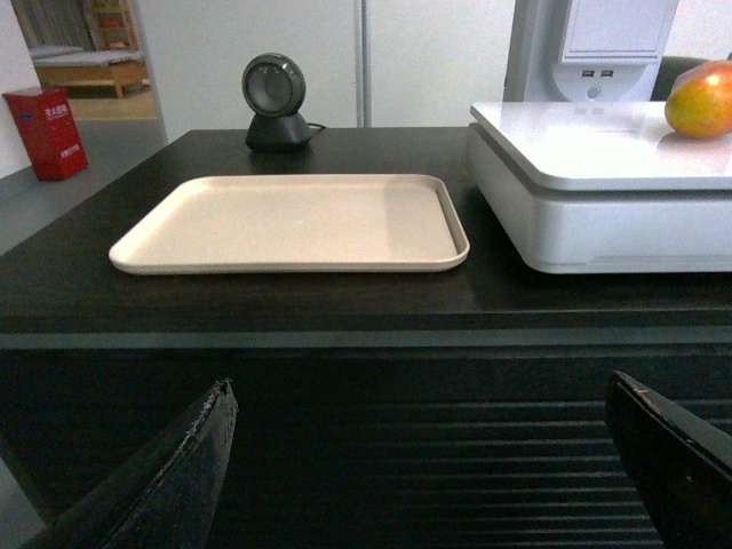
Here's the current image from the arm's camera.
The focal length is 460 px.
Query: Is the beige tray at x=287, y=221 less than 0.17 m away from the gripper tips or not? Reply YES or NO.
Result: NO
